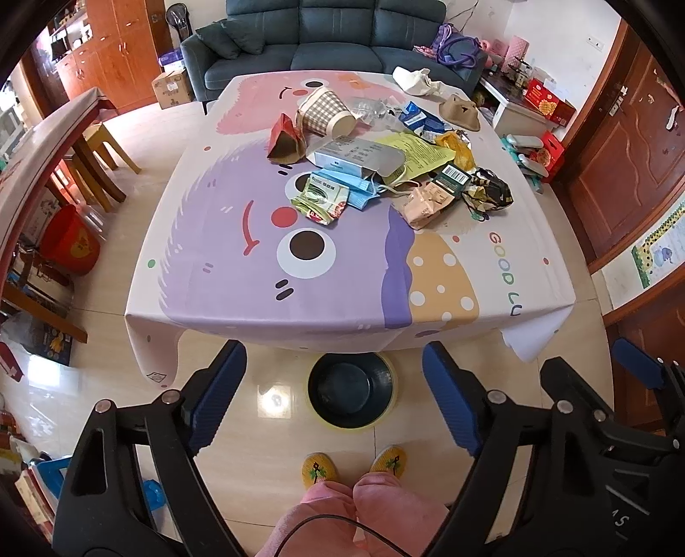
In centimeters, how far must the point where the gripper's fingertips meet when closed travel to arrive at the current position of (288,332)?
16.5

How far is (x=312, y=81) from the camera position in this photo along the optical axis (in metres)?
0.537

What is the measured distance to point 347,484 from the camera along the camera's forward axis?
688 mm

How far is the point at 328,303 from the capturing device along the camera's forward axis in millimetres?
280

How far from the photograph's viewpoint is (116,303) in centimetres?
92.2

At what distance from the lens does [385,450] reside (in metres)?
0.749

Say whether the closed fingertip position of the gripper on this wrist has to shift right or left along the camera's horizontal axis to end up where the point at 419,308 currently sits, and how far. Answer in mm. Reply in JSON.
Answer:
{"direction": "right", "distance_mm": 92}

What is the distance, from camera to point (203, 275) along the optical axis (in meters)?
0.288

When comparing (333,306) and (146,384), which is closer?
(333,306)

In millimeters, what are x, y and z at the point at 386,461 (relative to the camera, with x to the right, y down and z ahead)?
(167, 644, 708)

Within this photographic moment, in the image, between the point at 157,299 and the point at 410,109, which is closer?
the point at 157,299

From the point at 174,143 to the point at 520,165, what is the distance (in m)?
2.383

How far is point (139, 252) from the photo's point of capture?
105.0 centimetres

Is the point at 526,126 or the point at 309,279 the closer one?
the point at 309,279

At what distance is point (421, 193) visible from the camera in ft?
0.963

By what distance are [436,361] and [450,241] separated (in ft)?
0.856

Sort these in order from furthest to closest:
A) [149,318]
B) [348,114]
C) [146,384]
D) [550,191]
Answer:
[550,191]
[146,384]
[348,114]
[149,318]

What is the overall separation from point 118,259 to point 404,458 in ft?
5.146

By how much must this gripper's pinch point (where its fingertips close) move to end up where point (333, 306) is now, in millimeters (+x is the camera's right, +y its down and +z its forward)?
(-3, 3, 149)

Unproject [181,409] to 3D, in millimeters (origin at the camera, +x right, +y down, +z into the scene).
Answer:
(-53, 48, 70)

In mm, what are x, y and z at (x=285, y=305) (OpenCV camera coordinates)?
(-55, 38, 277)

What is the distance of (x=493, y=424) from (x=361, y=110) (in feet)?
1.589

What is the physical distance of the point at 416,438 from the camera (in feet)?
2.522

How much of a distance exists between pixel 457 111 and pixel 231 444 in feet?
3.874

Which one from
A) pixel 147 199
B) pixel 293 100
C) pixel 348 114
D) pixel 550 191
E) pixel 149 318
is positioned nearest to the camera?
pixel 149 318

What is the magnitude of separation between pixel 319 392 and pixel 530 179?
1.966 meters

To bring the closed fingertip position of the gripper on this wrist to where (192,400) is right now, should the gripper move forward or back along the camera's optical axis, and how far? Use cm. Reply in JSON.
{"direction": "back", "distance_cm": 5.8}
